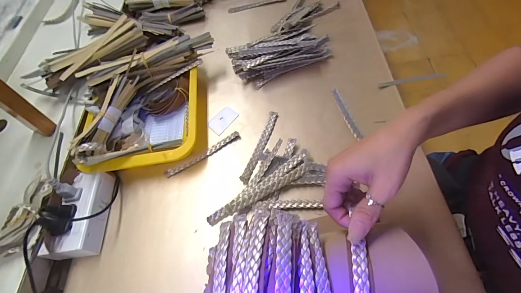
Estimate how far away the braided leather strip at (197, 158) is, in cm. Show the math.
Edge pixels: (165, 176), (239, 134)
Physical span ≈ 14.0 cm
Span in pixels = √((239 - 165)² + (176 - 134)²) = 85 px
Focal length ≈ 280 px
Distance from the camera = focal length · physical span / span in pixels = 280 · 14.0 / 85 = 46.1 cm
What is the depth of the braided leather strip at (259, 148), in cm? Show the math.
Edge pixels: (275, 112), (243, 183)
Physical span ≈ 12.7 cm
Span in pixels = √((275 - 243)² + (183 - 112)²) = 78 px
Distance from the camera = focal length · physical span / span in pixels = 280 · 12.7 / 78 = 45.6 cm
